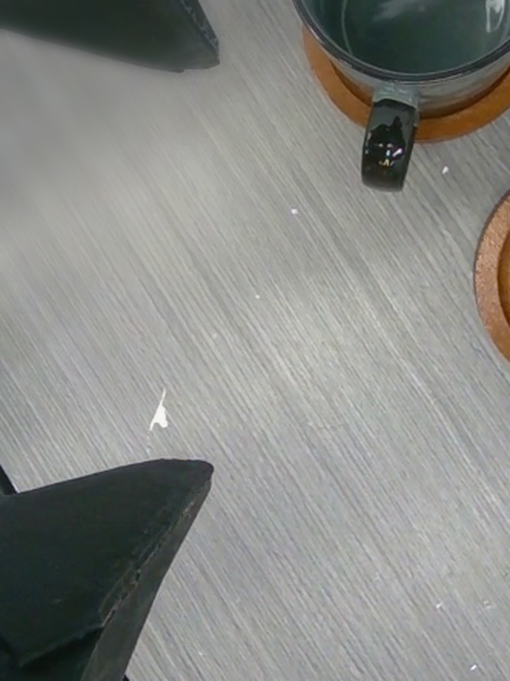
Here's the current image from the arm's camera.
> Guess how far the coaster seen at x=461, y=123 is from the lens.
0.283 meters
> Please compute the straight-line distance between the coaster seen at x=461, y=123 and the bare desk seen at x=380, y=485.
0.175 meters
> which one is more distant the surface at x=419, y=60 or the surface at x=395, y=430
the surface at x=395, y=430
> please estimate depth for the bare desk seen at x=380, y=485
0.331 meters
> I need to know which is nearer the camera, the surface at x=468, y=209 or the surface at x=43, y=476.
the surface at x=468, y=209
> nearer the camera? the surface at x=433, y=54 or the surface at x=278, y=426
the surface at x=433, y=54
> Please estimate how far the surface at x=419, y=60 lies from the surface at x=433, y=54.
0.006 meters
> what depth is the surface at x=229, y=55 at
0.311 meters
